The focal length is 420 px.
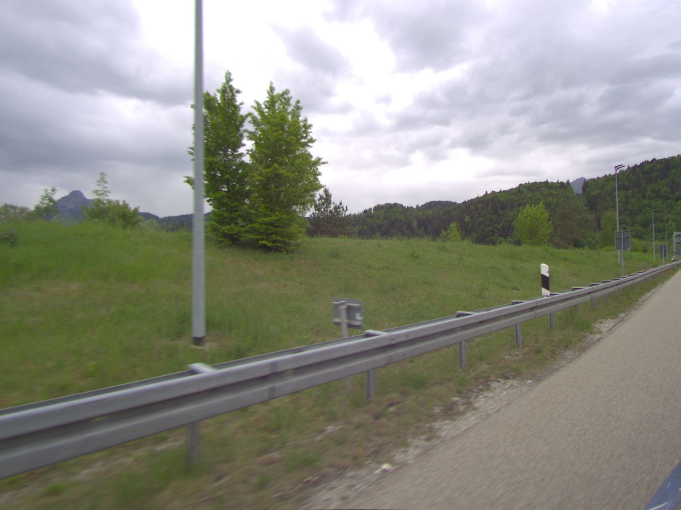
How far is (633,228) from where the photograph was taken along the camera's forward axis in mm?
32785

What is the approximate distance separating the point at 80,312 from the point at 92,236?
6729 millimetres

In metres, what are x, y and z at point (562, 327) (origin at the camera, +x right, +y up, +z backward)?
(4.63, -1.44, -8.64)

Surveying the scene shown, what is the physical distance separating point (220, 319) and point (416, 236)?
18435 mm

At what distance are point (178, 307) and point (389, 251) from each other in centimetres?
1235

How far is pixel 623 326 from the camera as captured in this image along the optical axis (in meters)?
8.54

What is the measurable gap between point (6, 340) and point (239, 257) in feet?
26.3

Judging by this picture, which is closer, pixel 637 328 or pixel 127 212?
pixel 637 328

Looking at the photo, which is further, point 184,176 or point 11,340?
point 184,176

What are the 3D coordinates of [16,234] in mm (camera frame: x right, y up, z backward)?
(-8464, 516, -11401)

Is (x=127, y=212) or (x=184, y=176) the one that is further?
(x=127, y=212)

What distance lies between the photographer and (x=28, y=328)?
635 cm

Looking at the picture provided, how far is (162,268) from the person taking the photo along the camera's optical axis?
11.0m

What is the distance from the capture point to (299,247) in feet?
52.9

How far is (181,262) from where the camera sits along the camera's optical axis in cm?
1169

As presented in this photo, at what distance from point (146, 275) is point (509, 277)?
14674 mm

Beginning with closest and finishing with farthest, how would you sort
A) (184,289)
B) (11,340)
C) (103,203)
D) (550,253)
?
(11,340)
(184,289)
(103,203)
(550,253)

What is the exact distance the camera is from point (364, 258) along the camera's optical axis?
1662cm

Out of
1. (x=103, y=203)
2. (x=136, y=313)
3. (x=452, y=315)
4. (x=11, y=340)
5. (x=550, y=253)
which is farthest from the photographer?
(x=550, y=253)

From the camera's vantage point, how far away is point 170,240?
1458 cm

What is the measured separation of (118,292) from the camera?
860 centimetres

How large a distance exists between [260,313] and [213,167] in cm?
805

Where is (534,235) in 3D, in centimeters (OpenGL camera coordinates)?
(2573, 244, -5485)
